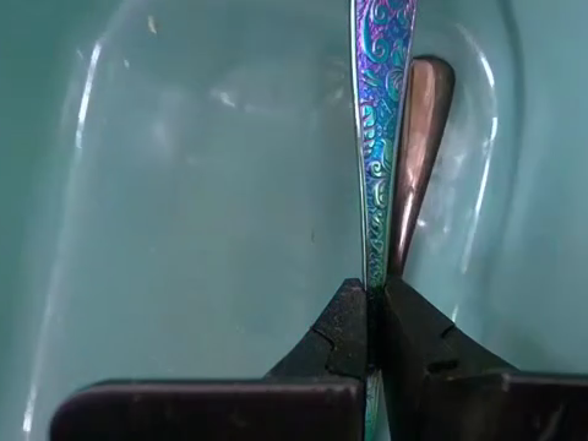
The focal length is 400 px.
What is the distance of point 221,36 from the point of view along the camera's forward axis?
14.1cm

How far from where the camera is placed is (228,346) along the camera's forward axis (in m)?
0.144

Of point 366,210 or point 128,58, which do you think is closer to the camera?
point 366,210

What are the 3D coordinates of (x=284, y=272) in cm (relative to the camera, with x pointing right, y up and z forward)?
(-0.3, -1.8, 13.9)

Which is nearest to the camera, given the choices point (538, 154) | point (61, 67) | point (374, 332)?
point (374, 332)

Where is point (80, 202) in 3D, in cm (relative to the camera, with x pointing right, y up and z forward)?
(-7.8, 0.6, 15.2)

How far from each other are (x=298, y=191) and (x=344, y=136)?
0.025 m

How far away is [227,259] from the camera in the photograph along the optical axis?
0.470ft

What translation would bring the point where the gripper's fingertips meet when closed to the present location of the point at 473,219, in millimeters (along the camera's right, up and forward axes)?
(40, 20, 20)

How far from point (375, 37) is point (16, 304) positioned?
0.152m

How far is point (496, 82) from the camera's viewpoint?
0.125 m

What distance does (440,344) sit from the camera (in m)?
0.065

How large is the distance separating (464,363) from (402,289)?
0.033 meters

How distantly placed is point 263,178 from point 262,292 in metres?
0.040

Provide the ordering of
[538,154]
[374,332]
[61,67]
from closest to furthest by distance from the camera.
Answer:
[374,332] < [538,154] < [61,67]

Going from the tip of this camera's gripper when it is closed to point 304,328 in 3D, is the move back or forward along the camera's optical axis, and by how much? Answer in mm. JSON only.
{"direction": "forward", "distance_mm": 31}

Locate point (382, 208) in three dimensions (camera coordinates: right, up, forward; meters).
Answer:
(0.021, 0.003, 0.091)

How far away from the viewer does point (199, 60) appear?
0.143m

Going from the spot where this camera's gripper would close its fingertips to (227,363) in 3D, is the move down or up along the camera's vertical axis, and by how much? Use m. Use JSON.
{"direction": "down", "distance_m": 0.031}

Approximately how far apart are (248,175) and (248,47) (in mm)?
45

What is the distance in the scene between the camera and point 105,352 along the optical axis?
153 mm

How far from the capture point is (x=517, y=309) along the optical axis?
12.5cm

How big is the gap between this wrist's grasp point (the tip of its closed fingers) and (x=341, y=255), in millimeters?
29

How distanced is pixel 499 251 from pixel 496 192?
20 mm

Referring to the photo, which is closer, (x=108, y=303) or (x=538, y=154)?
(x=538, y=154)

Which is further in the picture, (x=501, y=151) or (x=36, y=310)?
(x=36, y=310)

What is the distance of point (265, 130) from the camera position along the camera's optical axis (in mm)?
139
